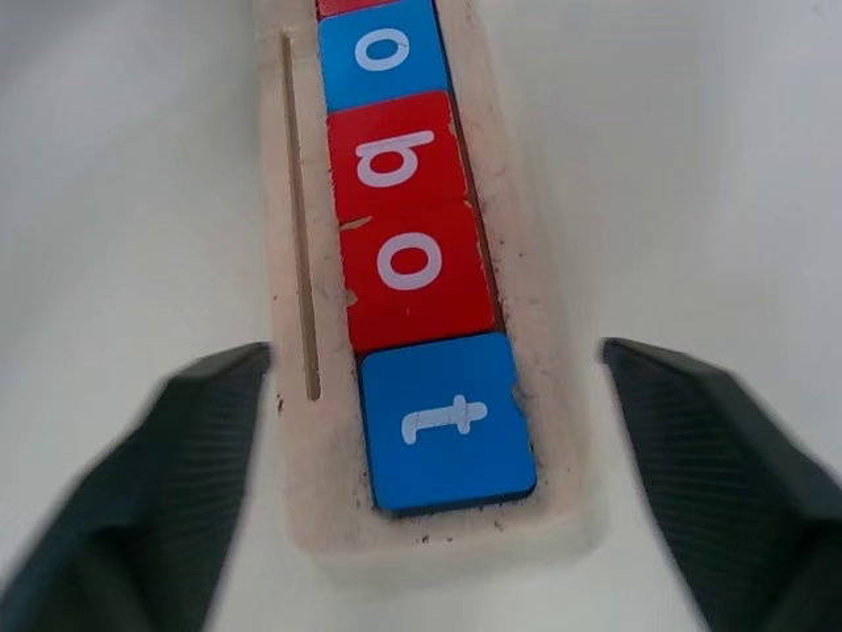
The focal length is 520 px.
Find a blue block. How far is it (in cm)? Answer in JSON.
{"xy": [445, 424], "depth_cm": 9.8}
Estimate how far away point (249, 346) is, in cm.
10.3
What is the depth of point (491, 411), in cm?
9.8
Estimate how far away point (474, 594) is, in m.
0.108
